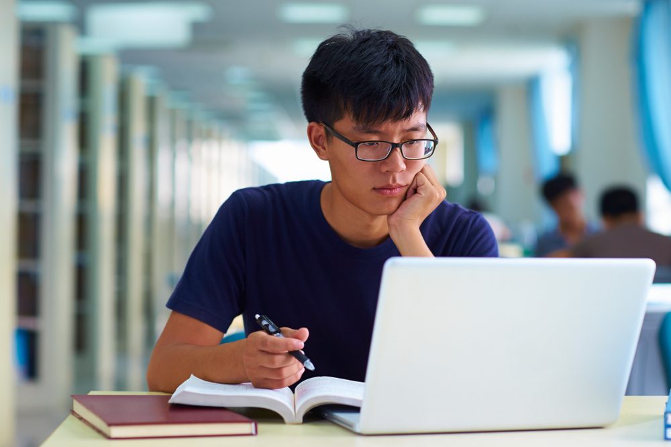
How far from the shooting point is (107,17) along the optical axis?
24.1 feet

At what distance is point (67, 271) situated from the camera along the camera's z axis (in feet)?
19.2

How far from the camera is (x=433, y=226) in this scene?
1801 mm

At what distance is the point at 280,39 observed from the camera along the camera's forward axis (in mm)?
8898

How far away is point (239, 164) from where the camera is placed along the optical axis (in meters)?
21.0

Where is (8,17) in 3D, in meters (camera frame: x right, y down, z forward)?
(-1.53, -0.97, 3.96)

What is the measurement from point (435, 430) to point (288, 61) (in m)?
9.34

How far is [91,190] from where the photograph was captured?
22.9ft

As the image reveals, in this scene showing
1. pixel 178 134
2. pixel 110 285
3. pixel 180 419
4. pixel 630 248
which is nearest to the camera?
pixel 180 419

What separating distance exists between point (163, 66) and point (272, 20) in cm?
293

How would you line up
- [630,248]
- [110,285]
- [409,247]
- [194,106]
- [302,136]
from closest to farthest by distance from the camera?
1. [409,247]
2. [630,248]
3. [110,285]
4. [194,106]
5. [302,136]

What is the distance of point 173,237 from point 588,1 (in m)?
6.58

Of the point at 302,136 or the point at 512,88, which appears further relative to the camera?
the point at 302,136

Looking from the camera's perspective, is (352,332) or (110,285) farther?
(110,285)

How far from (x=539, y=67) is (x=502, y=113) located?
5.87 ft

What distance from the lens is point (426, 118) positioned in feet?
5.50

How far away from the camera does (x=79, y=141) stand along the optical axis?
7031 millimetres

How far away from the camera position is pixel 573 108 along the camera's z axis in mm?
8359

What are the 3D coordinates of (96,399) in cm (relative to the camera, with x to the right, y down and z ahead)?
(-38, 28, 133)

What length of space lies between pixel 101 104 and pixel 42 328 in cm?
207

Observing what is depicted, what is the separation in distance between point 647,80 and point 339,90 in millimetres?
5323

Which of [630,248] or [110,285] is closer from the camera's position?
[630,248]

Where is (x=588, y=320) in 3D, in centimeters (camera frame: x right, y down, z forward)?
(35, 14, 118)
